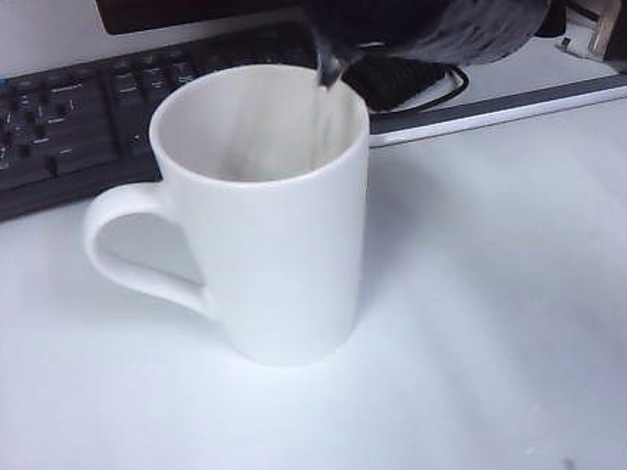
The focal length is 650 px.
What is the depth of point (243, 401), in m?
0.313
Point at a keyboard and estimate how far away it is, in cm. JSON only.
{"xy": [12, 146], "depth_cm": 40.4}
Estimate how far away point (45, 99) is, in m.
0.440
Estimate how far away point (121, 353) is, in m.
0.332
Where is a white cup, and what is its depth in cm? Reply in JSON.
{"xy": [266, 199], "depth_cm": 23.6}
